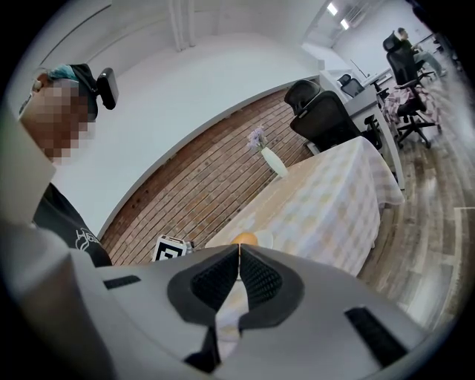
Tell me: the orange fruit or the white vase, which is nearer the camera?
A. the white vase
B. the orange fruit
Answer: B
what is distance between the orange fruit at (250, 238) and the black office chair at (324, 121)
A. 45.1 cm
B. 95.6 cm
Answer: B
